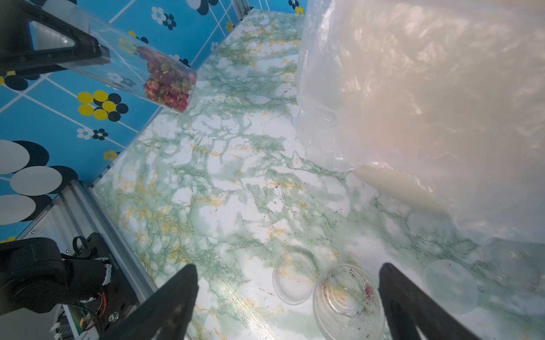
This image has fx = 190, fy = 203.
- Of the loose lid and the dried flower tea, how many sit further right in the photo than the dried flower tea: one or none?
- One.
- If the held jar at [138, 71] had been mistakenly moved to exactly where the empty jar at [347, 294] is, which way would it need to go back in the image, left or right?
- Left.
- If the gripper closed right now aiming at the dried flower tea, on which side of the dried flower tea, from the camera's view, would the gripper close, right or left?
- Right.
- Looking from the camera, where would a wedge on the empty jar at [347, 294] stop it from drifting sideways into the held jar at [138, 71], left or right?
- Left.
